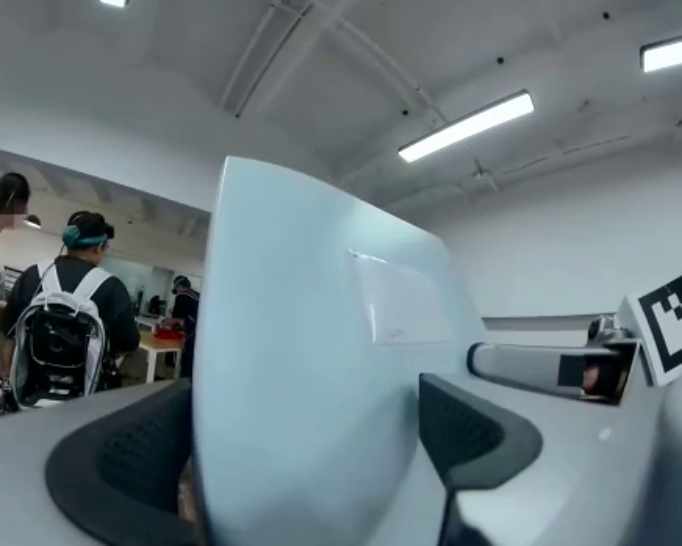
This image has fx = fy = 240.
* **camera-to-spot at pixel <332, 64> distance:** 6.2 ft
* **viewer distance to the spot at pixel <243, 111>:** 7.6 ft
* **depth to the spot at pixel <459, 171>:** 10.0 ft
* **the spot at pixel <355, 158> z-depth:** 10.2 ft
* **the spot at pixel <443, 163> depth:** 9.8 ft
